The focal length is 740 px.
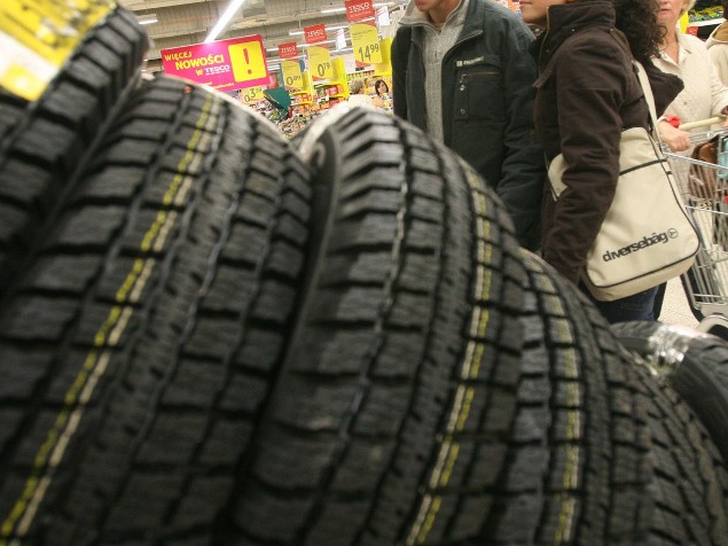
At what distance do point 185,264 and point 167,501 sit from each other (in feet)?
0.49

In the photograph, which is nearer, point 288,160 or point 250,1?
point 288,160

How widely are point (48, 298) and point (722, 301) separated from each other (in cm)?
220

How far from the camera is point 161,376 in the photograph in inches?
18.8

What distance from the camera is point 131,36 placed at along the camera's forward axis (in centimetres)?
60

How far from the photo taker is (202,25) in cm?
2055

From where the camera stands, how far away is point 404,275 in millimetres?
530

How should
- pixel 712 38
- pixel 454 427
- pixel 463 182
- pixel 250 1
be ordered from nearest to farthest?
pixel 454 427, pixel 463 182, pixel 712 38, pixel 250 1

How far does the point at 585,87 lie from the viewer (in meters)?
1.58

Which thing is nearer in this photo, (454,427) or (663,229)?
(454,427)

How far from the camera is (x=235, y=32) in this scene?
85.9 feet

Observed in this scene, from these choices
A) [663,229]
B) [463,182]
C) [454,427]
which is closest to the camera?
[454,427]

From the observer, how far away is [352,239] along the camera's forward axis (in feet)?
1.78

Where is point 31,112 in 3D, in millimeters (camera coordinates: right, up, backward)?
(-211, 102, -481)

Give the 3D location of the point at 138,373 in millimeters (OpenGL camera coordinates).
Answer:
(-140, -62, -472)

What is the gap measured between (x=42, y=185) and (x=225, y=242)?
119mm

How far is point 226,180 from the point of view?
1.79 ft

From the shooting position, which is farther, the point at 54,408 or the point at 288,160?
the point at 288,160

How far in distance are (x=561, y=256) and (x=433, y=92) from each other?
2.28 ft

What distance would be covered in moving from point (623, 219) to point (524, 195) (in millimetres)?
282

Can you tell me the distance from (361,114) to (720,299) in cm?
194

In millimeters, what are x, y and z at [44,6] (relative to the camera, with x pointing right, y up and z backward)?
(-227, 189, -532)

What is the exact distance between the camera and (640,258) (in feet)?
5.58
